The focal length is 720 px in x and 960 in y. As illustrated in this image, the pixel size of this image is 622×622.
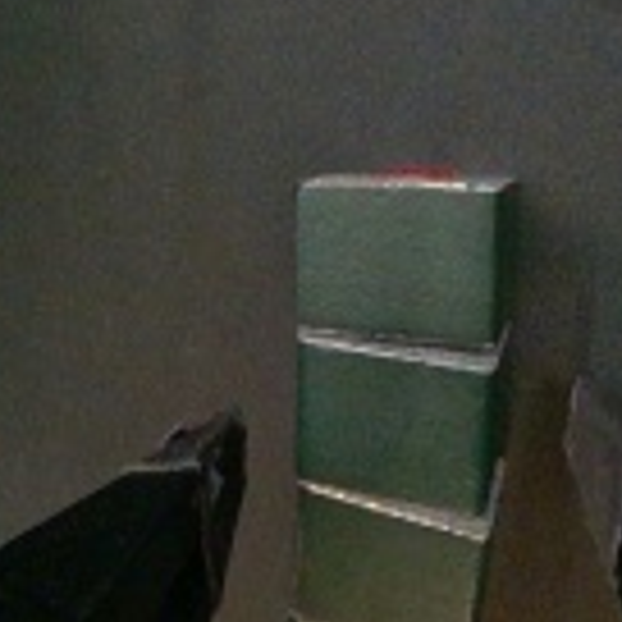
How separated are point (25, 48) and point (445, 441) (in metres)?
0.13

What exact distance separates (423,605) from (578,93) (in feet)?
0.26

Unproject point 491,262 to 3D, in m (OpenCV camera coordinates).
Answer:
(0.028, -0.006, 0.111)

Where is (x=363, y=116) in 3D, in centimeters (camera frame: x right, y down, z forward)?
(1.1, -3.1, 15.3)

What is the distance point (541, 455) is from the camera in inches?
5.72

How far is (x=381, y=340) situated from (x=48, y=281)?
4.21 inches

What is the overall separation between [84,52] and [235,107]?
0.136ft

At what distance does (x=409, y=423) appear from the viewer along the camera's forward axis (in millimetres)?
117

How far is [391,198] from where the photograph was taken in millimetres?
115

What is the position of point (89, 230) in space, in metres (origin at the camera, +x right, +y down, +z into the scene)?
(-0.054, -0.015, 0.183)

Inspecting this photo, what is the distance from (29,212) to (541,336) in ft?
0.42

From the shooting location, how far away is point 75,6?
17.8 centimetres

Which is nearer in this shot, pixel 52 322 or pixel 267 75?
pixel 267 75

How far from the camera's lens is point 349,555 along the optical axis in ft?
0.40

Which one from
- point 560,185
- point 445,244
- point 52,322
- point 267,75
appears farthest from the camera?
point 52,322

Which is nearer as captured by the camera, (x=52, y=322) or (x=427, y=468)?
(x=427, y=468)

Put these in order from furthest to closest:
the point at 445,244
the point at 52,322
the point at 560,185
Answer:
the point at 52,322 → the point at 560,185 → the point at 445,244

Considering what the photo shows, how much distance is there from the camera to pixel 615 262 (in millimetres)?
136

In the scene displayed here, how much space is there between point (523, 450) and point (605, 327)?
0.03m

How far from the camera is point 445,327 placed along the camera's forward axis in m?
0.11

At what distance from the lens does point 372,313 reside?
118mm

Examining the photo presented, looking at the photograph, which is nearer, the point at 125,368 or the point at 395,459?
the point at 395,459

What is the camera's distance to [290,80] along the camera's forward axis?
158 mm
